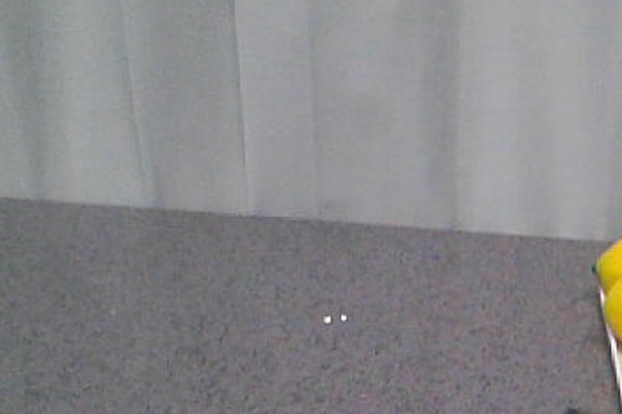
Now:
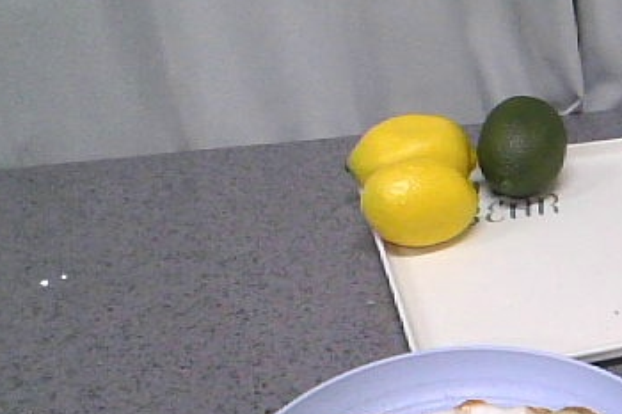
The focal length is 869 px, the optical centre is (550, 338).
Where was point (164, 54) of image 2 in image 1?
[458, 146]
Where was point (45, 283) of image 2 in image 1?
[328, 320]
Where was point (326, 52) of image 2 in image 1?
[592, 165]
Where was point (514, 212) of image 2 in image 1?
out of view
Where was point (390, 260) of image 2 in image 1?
[619, 357]
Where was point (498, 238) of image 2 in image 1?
out of view
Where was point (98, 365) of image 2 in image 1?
[362, 398]
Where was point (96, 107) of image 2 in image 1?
[393, 181]
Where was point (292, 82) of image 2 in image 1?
[557, 186]
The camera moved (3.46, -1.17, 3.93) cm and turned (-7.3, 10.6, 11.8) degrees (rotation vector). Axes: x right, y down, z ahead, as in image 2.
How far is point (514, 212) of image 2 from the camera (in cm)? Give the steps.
Same point in image 1: out of view, so can't triangulate
Depth ≈ 63.8 cm
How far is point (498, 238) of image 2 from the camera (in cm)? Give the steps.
Same point in image 1: out of view, so can't triangulate
Depth ≈ 60.8 cm
